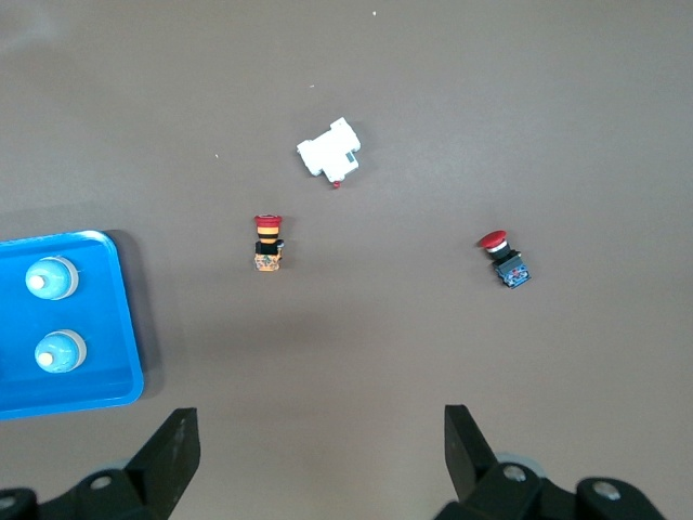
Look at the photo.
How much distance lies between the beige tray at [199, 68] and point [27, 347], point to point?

This photo doesn't show any beige tray.

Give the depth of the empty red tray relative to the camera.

There isn't an empty red tray in this view.

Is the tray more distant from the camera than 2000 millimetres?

No

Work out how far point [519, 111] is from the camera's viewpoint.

That's 577 millimetres.

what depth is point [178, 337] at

About 635 millimetres from the camera.

